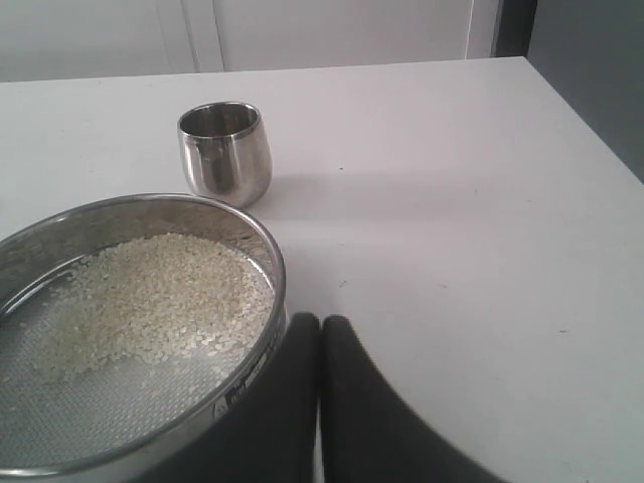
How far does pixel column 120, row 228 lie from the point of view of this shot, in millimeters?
Estimated at 359 millimeters.
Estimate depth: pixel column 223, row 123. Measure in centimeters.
I'd estimate 44.7 centimeters.
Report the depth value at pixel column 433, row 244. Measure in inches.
Pixel column 433, row 244 sits about 15.2 inches away.
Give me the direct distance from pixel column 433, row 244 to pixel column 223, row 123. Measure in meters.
Close to 0.213 meters.
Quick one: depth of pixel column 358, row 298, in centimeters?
Close to 34.5 centimeters.
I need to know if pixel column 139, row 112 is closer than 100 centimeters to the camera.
yes
